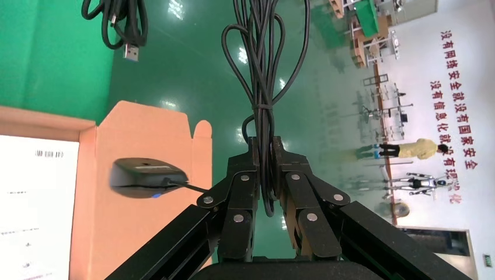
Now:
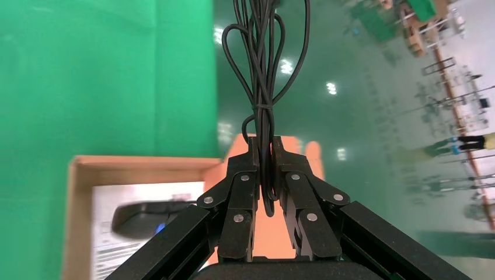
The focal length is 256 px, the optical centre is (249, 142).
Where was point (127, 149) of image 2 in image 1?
out of view
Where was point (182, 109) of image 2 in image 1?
[68, 69]
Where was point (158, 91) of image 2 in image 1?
[40, 45]
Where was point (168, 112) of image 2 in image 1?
[50, 69]
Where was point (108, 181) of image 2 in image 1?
out of view
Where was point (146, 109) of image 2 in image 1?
[20, 61]
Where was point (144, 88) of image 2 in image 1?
[21, 38]
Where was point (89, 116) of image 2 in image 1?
out of view
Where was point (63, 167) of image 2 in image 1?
out of view
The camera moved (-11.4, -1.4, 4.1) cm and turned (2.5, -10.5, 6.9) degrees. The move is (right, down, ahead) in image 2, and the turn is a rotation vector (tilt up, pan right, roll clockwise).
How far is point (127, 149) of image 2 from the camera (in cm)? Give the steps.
Match in image 1: out of view, so can't triangulate
Estimated depth ≈ 35.1 cm
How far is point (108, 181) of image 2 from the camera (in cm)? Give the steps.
Match in image 1: out of view, so can't triangulate
Estimated depth ≈ 32.1 cm
